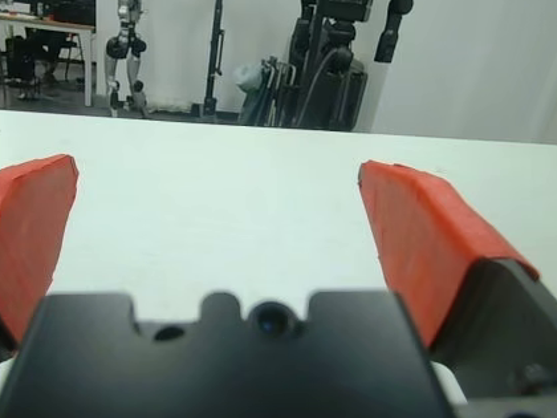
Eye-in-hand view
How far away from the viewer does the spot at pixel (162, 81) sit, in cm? I'd say 282.4 centimetres.
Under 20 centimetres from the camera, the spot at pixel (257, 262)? nope
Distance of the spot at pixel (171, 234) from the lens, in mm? I'd estimate 304 millimetres.
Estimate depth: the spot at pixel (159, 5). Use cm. The depth is 261.3 centimetres.
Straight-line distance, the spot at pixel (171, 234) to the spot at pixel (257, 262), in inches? Around 2.8 inches, point to point.
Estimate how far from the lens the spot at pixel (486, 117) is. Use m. 2.695 metres.
